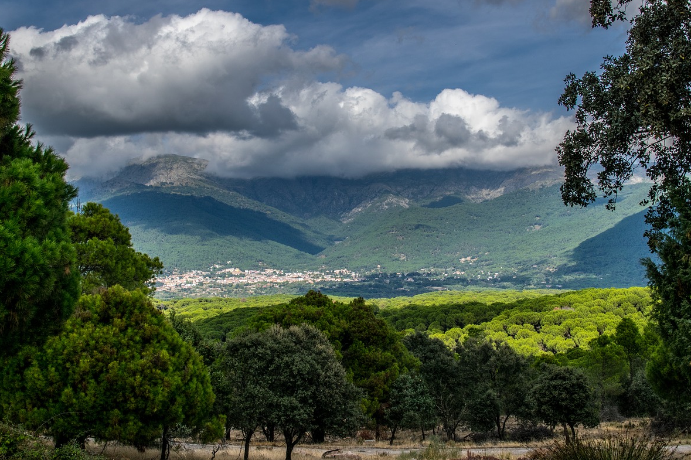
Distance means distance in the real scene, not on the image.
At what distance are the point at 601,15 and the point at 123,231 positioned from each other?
20.2 metres

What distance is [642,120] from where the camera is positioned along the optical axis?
379 inches

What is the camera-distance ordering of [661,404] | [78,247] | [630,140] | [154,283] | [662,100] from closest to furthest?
[662,100]
[630,140]
[78,247]
[154,283]
[661,404]

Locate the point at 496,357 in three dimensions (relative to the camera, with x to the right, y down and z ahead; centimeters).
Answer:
(1000, 845, 3474)

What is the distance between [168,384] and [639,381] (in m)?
35.7

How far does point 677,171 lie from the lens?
1093 cm

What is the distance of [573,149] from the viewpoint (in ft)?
38.1

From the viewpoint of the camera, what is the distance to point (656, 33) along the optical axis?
10.2m

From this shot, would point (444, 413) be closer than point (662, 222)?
No

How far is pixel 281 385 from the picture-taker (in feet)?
61.8

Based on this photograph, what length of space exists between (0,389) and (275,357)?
830cm

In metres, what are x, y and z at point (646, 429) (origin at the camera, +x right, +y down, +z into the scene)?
(16.32, 10.80, 28.40)

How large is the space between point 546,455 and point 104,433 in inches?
456

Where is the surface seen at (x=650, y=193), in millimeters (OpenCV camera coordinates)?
(6346, -766, 10892)

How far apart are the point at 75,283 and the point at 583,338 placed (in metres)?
66.3

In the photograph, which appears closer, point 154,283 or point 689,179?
point 689,179

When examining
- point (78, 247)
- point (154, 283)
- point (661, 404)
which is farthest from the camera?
point (661, 404)

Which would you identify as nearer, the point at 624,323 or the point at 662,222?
the point at 662,222

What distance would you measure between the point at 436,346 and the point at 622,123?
32543mm

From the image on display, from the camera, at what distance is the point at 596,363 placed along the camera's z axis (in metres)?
43.6

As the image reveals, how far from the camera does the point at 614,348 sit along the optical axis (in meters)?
43.9

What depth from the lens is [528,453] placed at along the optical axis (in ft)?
37.3

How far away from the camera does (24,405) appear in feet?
46.7
